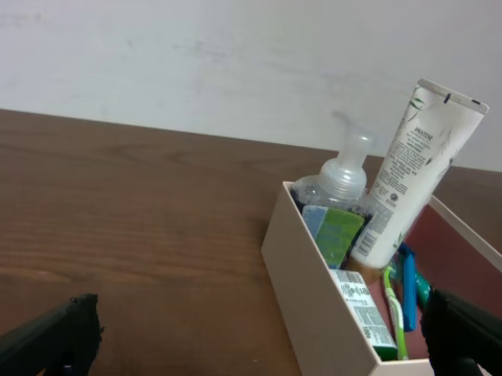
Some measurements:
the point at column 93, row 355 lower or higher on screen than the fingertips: lower
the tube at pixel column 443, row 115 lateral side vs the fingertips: right
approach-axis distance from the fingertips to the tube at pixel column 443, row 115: 0.213 m
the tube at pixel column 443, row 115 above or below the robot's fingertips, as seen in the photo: above
